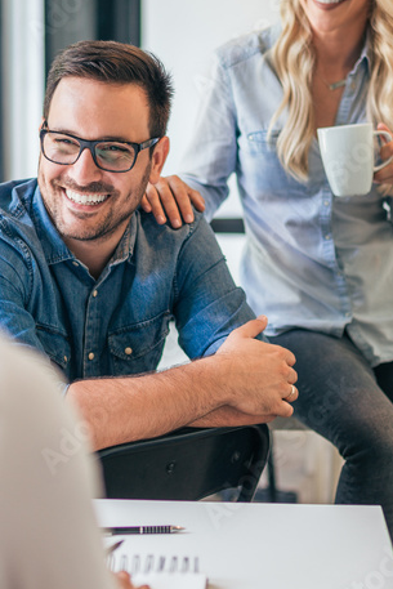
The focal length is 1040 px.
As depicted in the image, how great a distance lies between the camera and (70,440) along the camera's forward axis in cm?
58

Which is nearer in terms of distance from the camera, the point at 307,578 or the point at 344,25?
the point at 307,578

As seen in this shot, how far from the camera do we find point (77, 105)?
1572mm

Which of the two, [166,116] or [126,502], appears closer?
[126,502]

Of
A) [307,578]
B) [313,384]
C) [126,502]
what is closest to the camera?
[307,578]

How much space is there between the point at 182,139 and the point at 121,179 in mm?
3398

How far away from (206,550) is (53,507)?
0.56 meters

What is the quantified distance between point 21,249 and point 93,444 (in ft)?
1.12

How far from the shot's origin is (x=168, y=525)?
1.18 metres

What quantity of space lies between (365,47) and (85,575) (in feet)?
5.19

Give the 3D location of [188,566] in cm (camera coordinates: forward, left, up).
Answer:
(106, 1, -27)

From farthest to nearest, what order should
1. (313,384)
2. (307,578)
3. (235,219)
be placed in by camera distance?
(235,219), (313,384), (307,578)

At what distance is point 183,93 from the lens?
4.90 m

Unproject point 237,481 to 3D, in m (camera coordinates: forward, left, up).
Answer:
(1.51, -0.06, -0.27)

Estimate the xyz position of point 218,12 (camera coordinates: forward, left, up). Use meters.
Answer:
(4.77, -0.10, 1.31)

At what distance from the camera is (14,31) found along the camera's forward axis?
192 inches

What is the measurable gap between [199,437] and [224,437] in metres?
0.07

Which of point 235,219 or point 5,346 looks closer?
point 5,346

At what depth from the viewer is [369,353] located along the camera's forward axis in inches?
76.2

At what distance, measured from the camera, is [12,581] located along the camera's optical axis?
1.91 feet

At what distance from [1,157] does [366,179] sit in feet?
11.4

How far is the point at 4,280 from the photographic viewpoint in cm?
151

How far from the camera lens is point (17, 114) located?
498 cm
